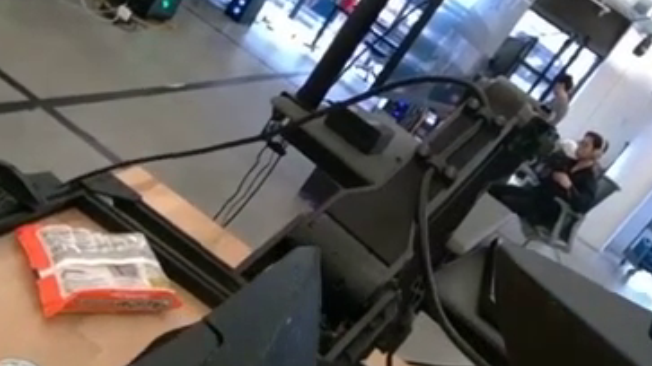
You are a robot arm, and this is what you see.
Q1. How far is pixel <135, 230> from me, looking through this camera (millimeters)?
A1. 712

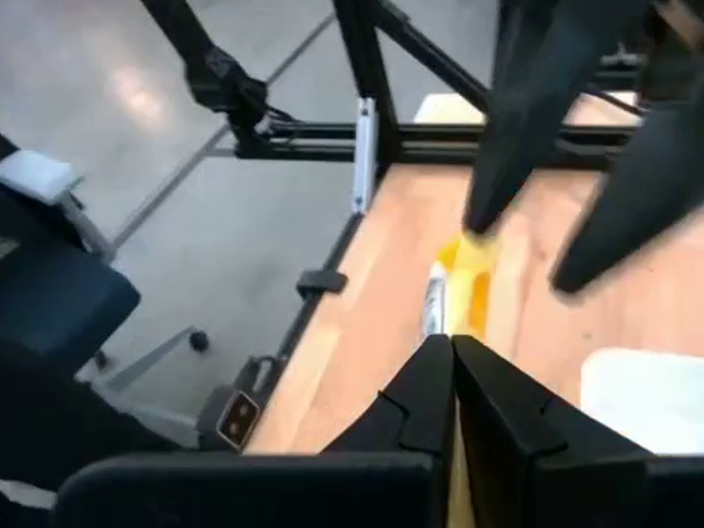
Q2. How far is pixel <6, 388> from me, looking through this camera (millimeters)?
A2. 818

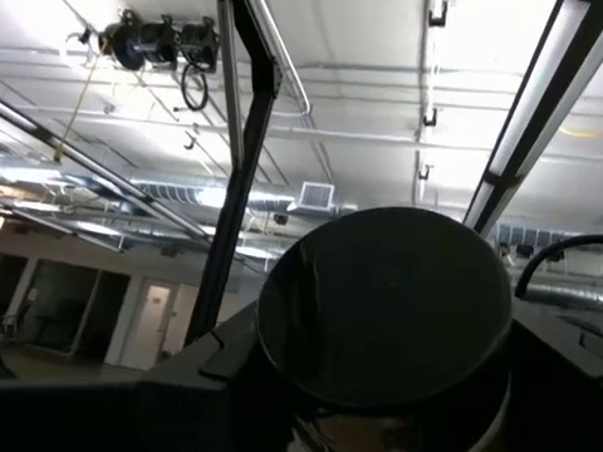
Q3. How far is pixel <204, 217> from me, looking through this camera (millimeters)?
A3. 5232

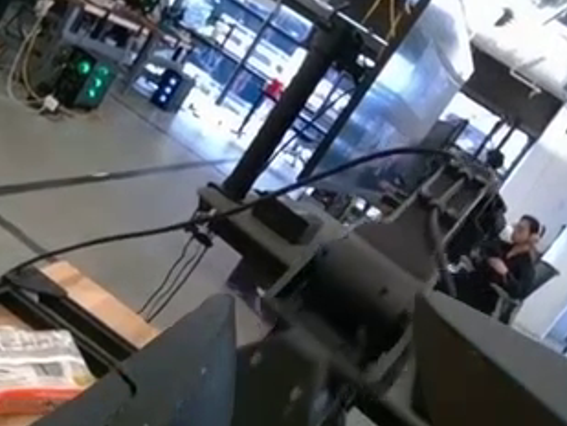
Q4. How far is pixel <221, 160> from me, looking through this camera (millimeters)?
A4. 5417

